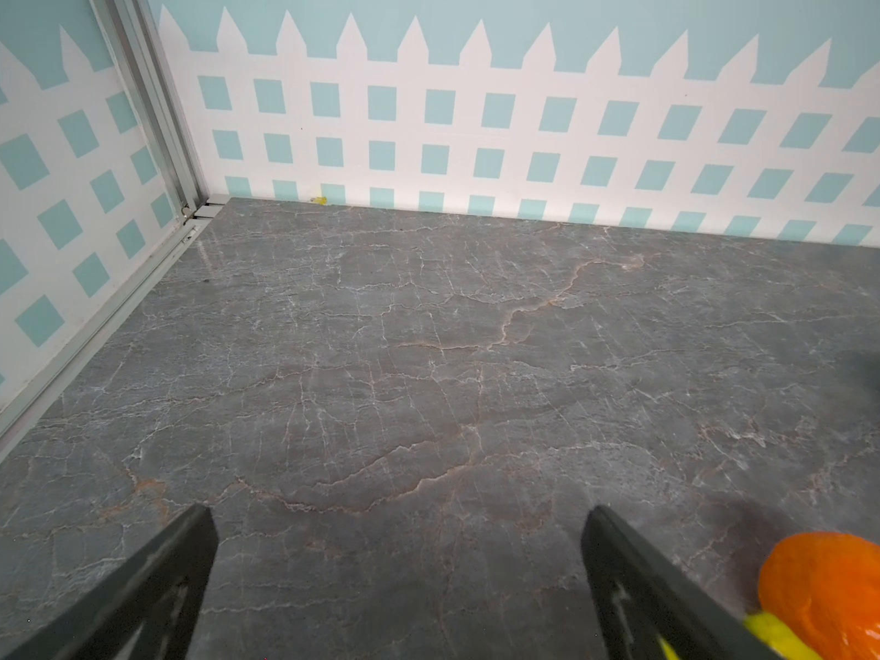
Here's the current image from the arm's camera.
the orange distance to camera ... 14.0 centimetres
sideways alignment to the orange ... 16.6 centimetres to the right
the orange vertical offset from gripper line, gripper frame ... 6.4 centimetres down
